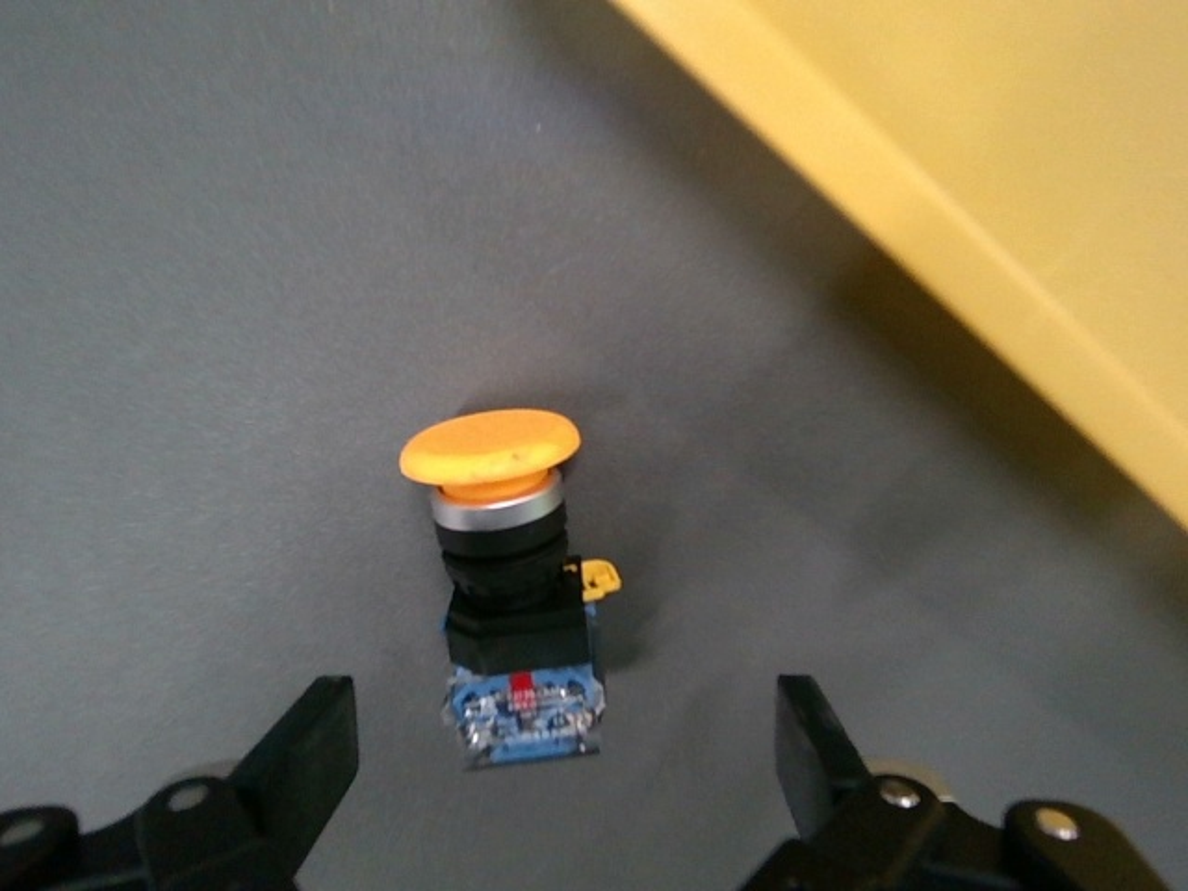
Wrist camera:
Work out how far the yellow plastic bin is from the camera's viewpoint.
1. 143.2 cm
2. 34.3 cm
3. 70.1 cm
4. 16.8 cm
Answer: 4. 16.8 cm
